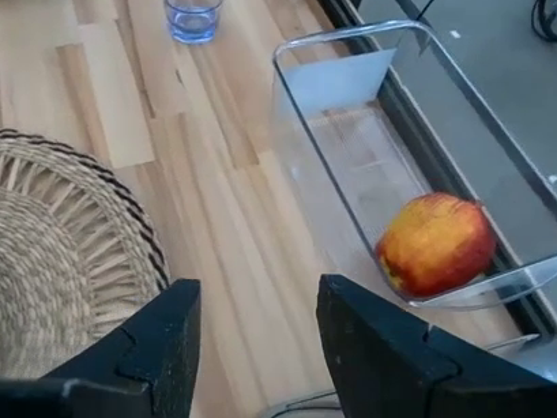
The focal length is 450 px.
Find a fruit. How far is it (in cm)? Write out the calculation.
Location: (436, 244)
Edges: (383, 267), (485, 220)
Apparent size = √((485 − 383)² + (267 − 220)²) = 112 px
Actual size ≈ 8.2 cm
Depth = focal length × actual size / apparent size = 450 × 8.2 / 112 = 32.9 cm
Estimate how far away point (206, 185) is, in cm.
41.5
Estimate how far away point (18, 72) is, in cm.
46.5
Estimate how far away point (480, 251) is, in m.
0.332
